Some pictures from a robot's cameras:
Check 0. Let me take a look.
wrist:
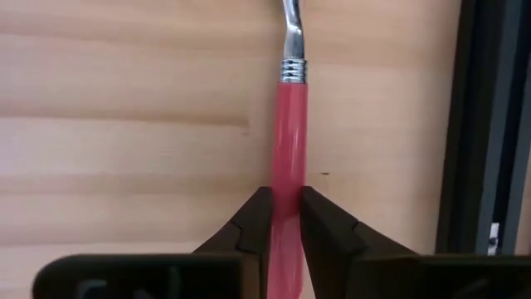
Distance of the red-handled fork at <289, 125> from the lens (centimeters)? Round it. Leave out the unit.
10
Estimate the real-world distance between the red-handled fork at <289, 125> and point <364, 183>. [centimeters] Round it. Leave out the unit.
5
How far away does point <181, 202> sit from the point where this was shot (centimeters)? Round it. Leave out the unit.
11
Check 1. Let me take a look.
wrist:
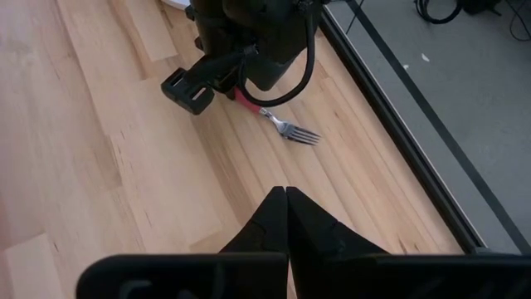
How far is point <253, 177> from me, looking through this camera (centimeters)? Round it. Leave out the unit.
37
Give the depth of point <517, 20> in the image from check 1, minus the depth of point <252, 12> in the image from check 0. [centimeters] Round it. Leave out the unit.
186
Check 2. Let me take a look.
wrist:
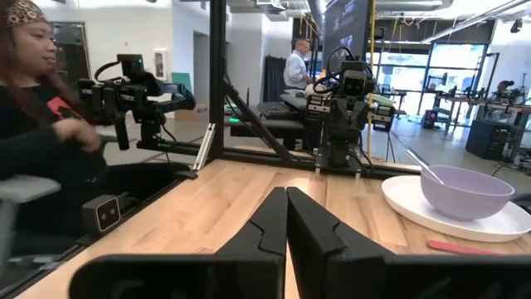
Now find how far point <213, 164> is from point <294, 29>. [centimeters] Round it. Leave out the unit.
576
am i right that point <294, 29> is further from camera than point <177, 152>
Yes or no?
yes
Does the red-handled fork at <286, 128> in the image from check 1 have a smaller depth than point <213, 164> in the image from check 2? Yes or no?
yes
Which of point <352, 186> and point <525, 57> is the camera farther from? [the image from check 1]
point <525, 57>
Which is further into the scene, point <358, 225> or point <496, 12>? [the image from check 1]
point <496, 12>
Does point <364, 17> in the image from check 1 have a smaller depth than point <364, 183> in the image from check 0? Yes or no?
no
